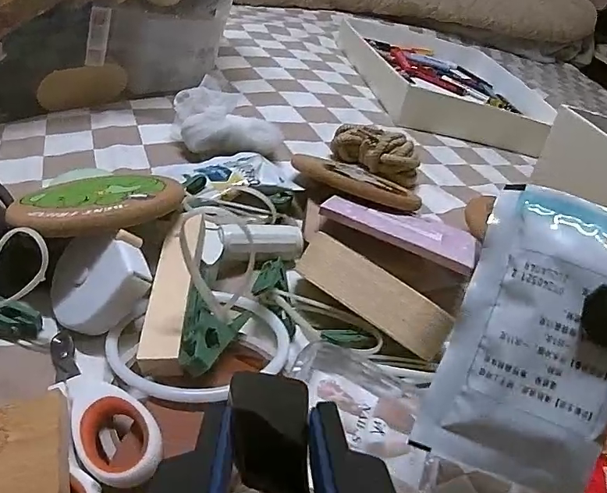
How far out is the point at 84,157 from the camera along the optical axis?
32.9cm

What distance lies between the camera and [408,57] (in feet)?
2.310

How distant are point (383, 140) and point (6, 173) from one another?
0.288 m

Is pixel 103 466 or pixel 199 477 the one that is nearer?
pixel 199 477

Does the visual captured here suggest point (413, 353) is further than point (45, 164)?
No

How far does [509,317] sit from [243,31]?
64.1 cm

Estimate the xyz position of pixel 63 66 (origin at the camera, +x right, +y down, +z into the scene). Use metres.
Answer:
(-0.213, -0.169, 0.375)

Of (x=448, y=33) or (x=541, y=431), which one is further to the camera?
(x=448, y=33)

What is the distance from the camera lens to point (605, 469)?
0.197 metres

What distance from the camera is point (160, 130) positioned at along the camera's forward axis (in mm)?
383

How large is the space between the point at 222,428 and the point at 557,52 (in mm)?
1421

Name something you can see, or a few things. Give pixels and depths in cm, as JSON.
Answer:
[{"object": "small black block", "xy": [272, 438], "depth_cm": 11.2}, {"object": "white-and-blue sachet", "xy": [545, 339], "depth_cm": 14.1}]

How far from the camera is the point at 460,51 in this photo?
778mm

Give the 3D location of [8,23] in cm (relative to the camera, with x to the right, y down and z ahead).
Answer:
(-23.9, -19.5, 31.3)

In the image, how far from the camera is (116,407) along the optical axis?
0.526ft

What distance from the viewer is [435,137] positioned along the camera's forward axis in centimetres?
51.1

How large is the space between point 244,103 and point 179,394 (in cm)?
35.3

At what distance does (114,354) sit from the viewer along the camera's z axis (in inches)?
7.35
